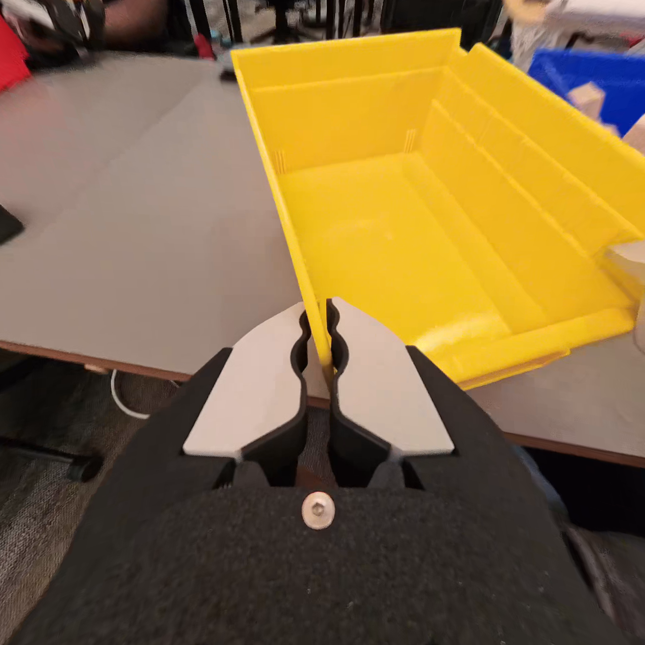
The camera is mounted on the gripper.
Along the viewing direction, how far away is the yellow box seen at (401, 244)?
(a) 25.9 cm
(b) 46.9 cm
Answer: (a) 25.9 cm
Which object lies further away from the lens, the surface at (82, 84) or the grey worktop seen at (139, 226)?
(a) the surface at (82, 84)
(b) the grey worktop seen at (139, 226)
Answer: (a) the surface at (82, 84)
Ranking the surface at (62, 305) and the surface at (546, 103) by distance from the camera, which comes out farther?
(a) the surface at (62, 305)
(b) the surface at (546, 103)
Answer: (a) the surface at (62, 305)
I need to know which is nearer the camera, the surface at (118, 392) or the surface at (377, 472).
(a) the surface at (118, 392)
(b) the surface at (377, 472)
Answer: (b) the surface at (377, 472)
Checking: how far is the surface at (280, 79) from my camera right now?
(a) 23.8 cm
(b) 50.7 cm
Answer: (a) 23.8 cm
